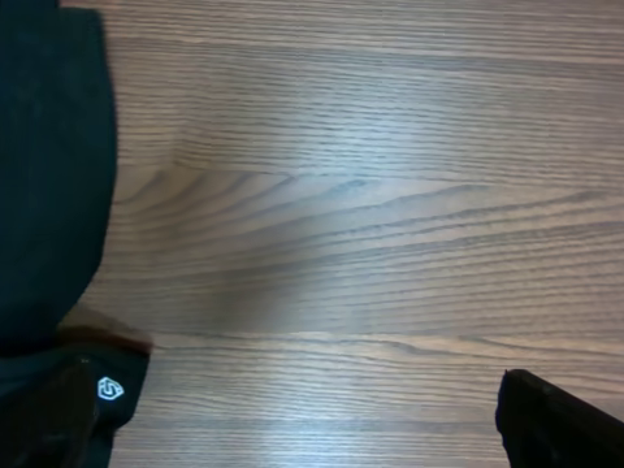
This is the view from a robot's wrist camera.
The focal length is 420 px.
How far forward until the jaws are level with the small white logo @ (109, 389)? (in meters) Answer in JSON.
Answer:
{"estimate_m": 0.157}
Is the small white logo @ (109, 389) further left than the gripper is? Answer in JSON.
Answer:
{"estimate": true}
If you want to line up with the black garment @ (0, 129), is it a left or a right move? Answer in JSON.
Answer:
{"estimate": "left"}
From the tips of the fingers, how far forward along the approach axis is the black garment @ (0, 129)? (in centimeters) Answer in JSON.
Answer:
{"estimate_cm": 21.5}
